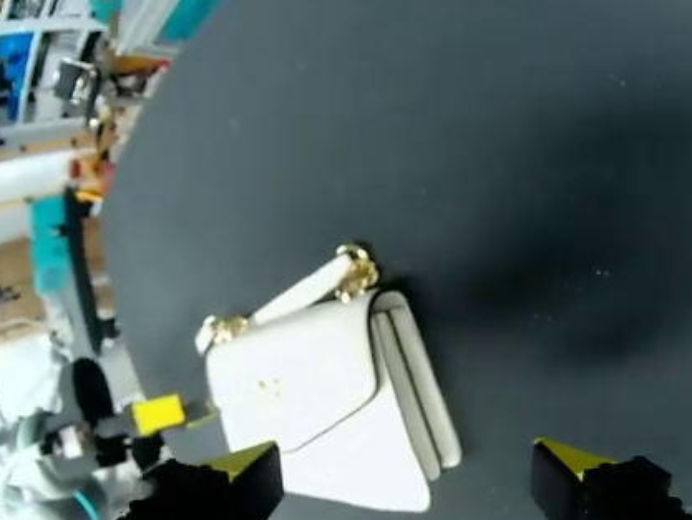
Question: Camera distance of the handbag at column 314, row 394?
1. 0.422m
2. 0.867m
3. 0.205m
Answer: 3.

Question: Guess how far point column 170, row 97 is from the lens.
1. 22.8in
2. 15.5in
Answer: 2.

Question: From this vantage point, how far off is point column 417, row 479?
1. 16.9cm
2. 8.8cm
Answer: 1.

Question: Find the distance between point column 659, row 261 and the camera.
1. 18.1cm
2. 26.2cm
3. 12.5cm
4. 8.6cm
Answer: 3.

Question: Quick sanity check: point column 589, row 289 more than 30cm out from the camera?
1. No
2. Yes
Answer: 1.

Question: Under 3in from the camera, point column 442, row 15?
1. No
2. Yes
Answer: 1.

